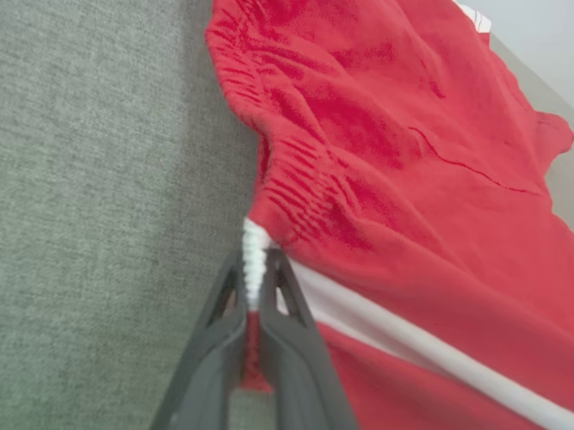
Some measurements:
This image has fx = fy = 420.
Estimate depth: the point at (x=476, y=182).
roughly 23.7 cm

Next: the point at (x=153, y=149) or the point at (x=262, y=60), which is closer to the camera?
the point at (x=153, y=149)

Next, the distance between the point at (x=153, y=149) and the point at (x=262, y=60).
roughly 5.9 cm

